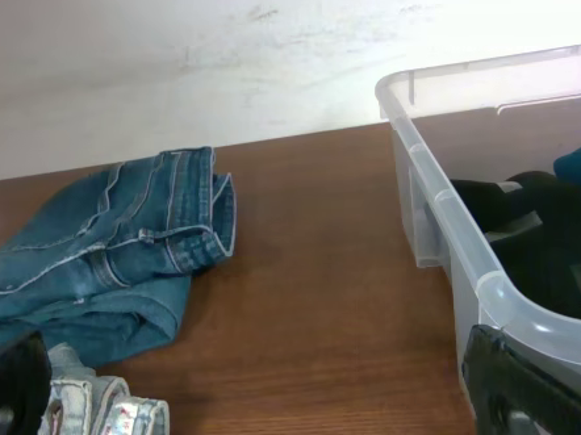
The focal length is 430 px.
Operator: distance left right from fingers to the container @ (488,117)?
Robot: right 0.188 metres
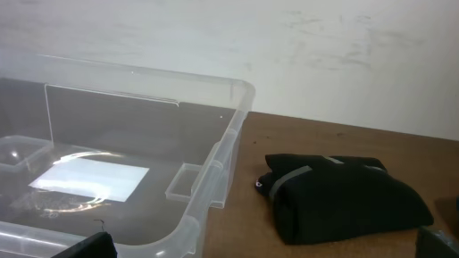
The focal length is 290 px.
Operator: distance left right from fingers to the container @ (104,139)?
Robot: left 0.222 metres
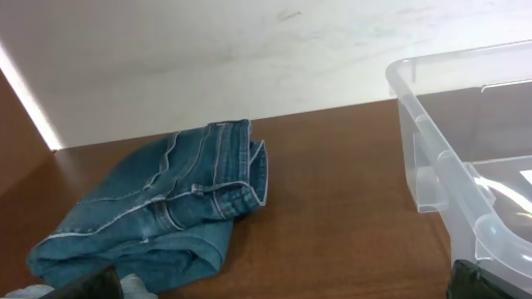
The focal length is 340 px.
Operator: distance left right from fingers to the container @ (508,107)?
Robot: right 0.234 metres
